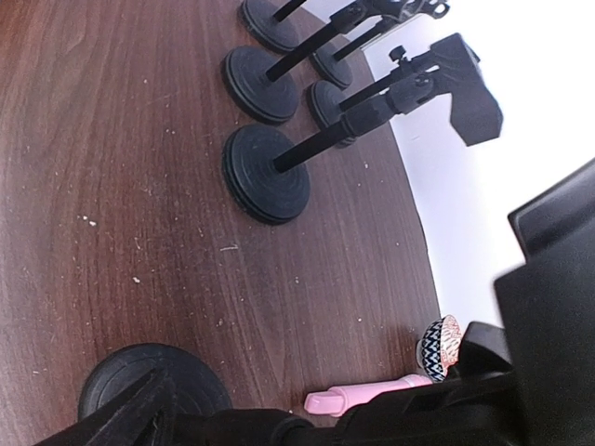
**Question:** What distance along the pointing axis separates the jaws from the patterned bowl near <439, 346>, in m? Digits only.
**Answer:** 0.233

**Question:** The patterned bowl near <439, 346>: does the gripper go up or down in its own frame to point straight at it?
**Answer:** down

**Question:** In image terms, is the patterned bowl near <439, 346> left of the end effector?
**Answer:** nope

